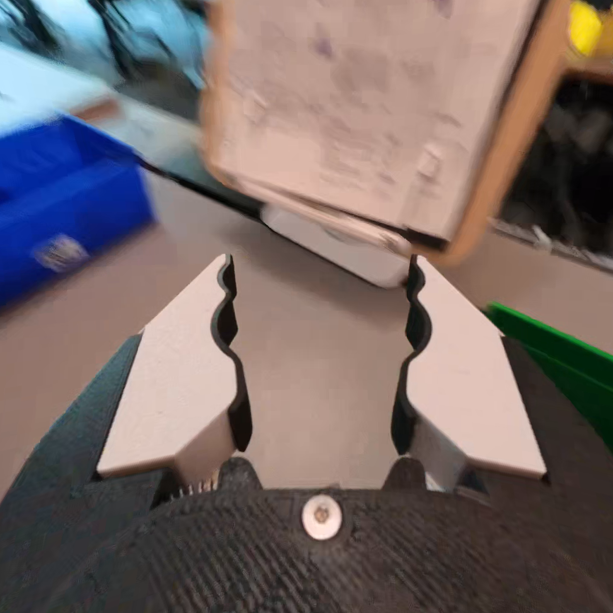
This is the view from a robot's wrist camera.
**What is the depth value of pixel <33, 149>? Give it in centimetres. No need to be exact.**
50 centimetres.

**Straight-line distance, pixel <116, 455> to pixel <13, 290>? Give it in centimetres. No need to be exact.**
46 centimetres.

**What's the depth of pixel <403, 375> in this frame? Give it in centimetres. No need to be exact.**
8 centimetres.

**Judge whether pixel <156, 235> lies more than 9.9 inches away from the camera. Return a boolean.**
True

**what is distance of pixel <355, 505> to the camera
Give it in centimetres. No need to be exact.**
5 centimetres.

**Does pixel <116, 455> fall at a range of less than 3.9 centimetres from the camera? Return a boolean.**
False

